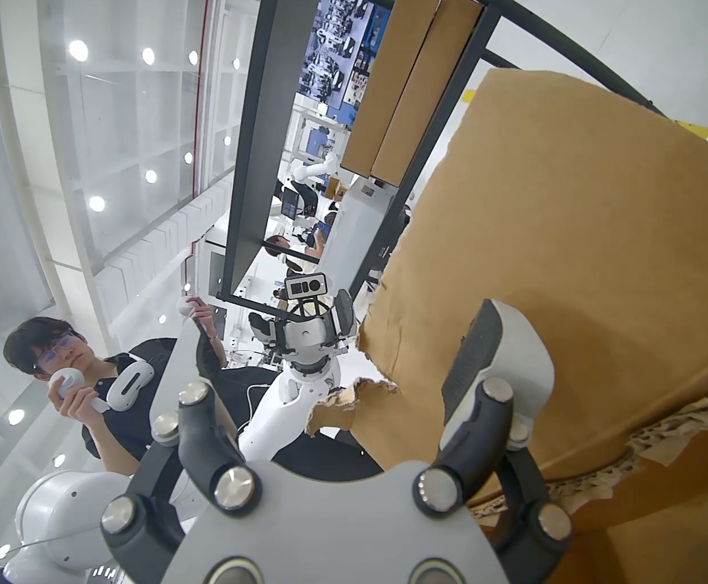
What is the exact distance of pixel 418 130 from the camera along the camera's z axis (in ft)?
1.522

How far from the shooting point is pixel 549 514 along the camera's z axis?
0.062 metres

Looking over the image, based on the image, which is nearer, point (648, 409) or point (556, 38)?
point (648, 409)

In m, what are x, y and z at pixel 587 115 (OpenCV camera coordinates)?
(0.093, -0.070, 0.102)

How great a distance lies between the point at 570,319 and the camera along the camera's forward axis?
113 millimetres

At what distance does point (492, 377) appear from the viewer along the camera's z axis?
0.077 metres

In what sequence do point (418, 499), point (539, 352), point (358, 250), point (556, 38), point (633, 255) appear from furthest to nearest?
1. point (358, 250)
2. point (556, 38)
3. point (633, 255)
4. point (539, 352)
5. point (418, 499)

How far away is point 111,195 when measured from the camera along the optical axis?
3.690m

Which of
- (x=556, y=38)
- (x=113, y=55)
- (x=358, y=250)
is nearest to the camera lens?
(x=556, y=38)

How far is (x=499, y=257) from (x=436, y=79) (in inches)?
17.26

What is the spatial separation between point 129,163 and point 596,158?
531.9 cm

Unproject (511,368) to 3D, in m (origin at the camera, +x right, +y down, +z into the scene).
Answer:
(0.044, 0.021, 0.076)

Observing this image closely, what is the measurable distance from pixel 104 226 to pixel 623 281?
5215 mm

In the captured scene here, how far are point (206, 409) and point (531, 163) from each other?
15.4cm

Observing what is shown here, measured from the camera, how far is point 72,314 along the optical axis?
11.900ft

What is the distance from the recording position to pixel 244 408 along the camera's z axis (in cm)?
73.7

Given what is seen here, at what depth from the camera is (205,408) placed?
76mm

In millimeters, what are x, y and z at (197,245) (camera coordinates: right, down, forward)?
(-2682, -773, 4677)

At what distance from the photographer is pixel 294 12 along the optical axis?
0.451 metres

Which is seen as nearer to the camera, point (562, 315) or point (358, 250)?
point (562, 315)

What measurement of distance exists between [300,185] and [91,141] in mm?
3438

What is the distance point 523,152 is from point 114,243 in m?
5.370

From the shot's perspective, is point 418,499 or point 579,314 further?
point 579,314
